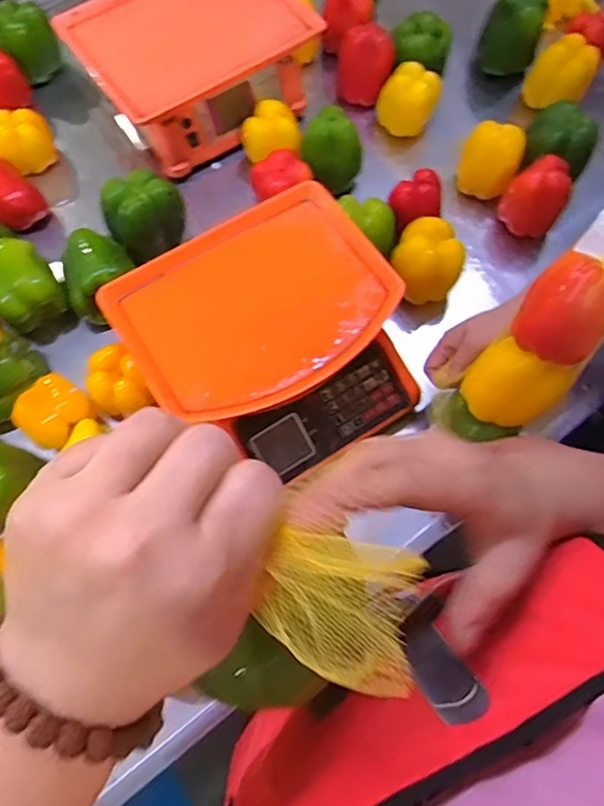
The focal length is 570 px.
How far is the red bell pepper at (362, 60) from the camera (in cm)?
84.9
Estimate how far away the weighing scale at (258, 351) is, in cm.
64.9
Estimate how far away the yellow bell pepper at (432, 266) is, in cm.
71.3
